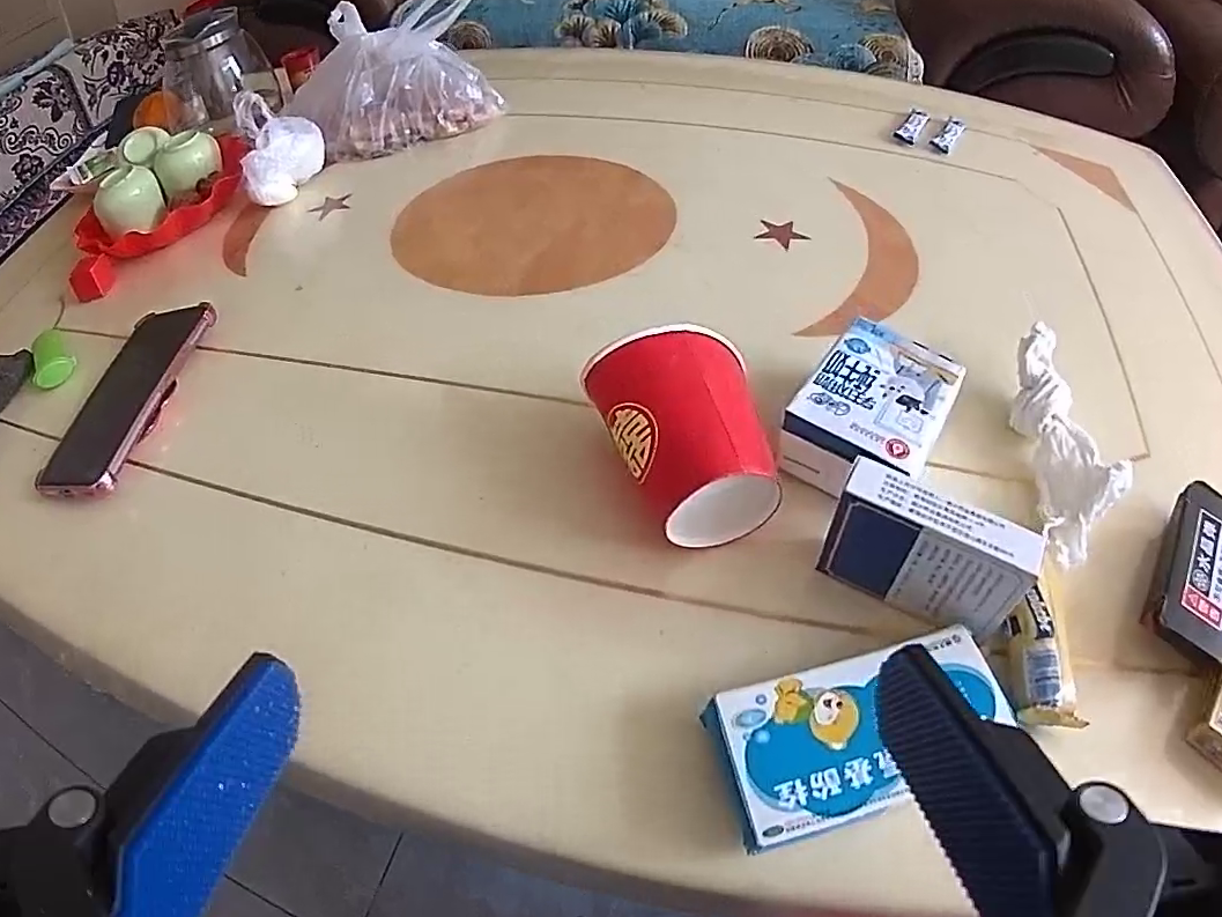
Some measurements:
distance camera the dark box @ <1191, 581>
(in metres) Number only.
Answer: 0.245
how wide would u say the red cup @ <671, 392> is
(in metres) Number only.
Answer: 0.062
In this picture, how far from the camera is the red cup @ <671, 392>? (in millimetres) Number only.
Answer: 298
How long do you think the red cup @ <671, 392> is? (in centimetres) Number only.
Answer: 10.1
